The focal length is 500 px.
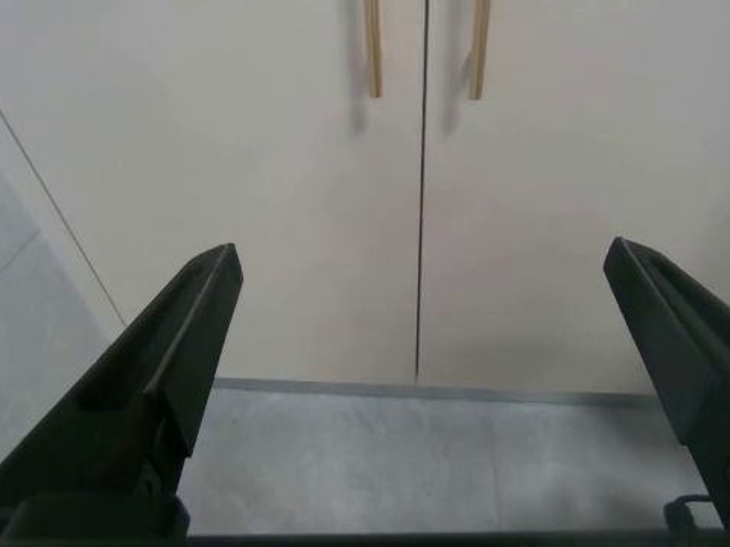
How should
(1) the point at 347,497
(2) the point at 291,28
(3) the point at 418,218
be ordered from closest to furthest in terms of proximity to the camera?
(2) the point at 291,28 → (3) the point at 418,218 → (1) the point at 347,497

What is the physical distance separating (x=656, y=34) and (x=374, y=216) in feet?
0.884

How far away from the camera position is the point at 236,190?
1.580ft

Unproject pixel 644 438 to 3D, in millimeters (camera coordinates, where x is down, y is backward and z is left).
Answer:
(242, -701, -410)

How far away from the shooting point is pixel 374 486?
2.246 ft

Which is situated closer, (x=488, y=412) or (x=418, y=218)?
(x=418, y=218)

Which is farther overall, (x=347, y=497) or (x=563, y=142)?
(x=347, y=497)

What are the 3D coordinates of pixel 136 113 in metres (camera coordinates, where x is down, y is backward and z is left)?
(-0.139, -0.440, 0.198)

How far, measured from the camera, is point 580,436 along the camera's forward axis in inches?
27.84

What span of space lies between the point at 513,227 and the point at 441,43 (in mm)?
186

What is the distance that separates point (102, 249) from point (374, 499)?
0.465m

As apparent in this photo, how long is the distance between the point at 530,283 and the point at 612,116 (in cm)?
18.9

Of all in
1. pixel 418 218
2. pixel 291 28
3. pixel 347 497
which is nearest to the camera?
pixel 291 28

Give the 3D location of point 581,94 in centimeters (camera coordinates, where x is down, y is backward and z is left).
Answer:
(-14.1, -38.3, -17.1)

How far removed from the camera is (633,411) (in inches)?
28.81

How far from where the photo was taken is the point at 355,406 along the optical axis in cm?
76.1

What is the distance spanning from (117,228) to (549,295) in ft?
1.521

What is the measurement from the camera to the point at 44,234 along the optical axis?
552mm

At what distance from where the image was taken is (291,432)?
0.740 m

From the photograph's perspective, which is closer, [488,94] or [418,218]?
[488,94]

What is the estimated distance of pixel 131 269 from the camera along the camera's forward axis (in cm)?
57.0

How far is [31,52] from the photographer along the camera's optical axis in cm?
41.7

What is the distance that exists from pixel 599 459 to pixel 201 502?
1.846 ft
